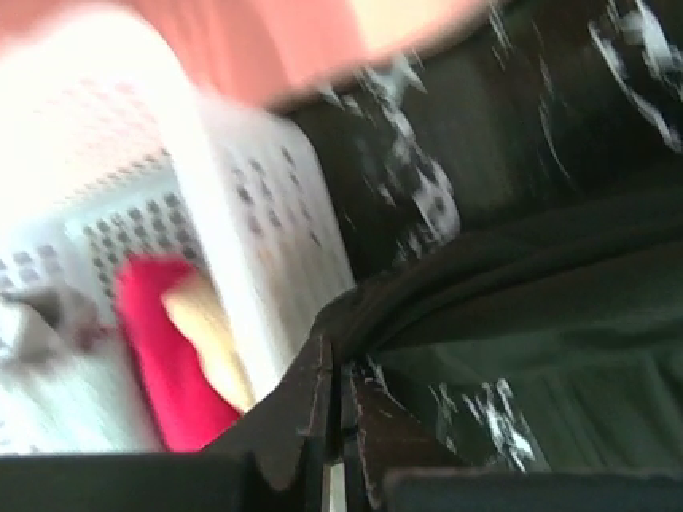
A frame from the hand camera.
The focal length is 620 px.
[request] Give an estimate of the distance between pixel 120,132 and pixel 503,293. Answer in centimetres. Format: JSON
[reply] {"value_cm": 17.0}
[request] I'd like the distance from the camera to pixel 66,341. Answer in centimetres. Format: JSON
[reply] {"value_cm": 19.9}
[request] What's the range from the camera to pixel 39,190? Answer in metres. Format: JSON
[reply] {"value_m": 0.322}
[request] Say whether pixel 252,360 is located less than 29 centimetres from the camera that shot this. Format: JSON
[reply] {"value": true}
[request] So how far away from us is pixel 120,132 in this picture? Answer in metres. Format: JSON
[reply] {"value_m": 0.261}
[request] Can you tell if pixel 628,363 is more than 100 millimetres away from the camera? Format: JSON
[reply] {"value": true}
